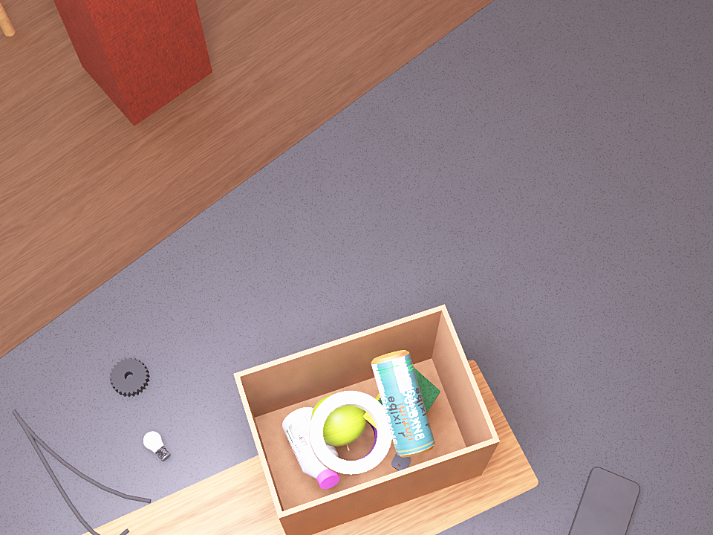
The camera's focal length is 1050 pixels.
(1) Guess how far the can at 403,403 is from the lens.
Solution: From the viewpoint of this photo, the can at 403,403 is 4.5 ft away.
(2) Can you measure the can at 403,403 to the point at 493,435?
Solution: From the can at 403,403 to the point at 493,435 it is 0.4 ft.
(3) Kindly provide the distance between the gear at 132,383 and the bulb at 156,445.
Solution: The Euclidean distance from the gear at 132,383 to the bulb at 156,445 measures 0.4 ft.
